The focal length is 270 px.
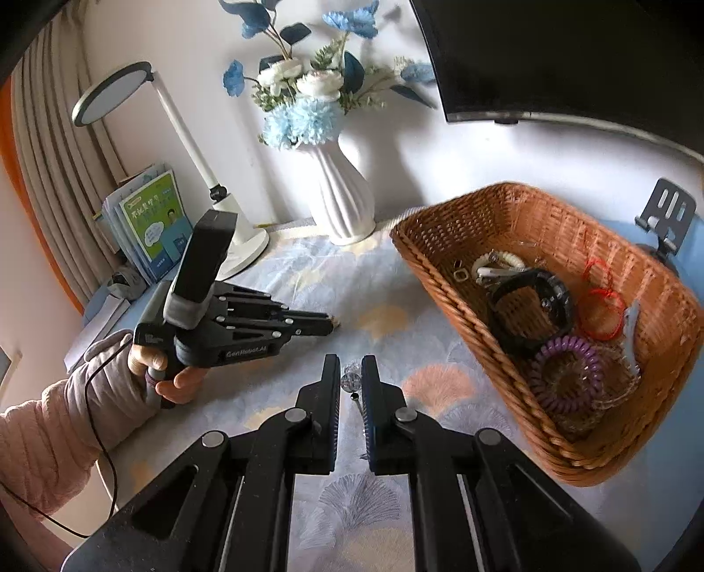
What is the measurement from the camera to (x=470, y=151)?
0.33 m

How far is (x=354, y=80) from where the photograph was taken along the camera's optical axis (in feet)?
0.87

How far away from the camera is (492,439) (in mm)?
63

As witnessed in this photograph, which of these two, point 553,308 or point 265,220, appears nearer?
point 553,308

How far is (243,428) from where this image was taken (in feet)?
0.71

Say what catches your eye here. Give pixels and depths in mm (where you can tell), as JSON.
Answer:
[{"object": "cream bracelet", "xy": [497, 264]}, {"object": "clear beaded bracelet", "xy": [351, 379]}, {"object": "wicker basket", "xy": [444, 282], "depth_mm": 194}, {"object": "black watch", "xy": [535, 304], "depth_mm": 196}, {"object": "purple coil hair tie", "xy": [568, 370]}]

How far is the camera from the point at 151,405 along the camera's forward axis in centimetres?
21.5

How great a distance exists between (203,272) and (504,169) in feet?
1.28

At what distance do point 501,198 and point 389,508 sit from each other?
1.100 ft

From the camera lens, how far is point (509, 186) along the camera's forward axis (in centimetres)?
27.8

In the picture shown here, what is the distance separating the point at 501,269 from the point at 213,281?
242mm

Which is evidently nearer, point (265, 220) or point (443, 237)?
point (443, 237)

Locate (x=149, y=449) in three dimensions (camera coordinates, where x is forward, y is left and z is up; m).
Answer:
(0.211, 0.242, -0.193)

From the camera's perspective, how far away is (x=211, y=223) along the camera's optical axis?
0.525ft

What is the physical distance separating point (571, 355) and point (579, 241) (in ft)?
0.45

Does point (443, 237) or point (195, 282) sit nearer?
point (195, 282)

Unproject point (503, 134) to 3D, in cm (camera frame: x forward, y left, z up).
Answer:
(28.8, -20.8, 20.9)

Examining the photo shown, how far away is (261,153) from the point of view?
468 mm
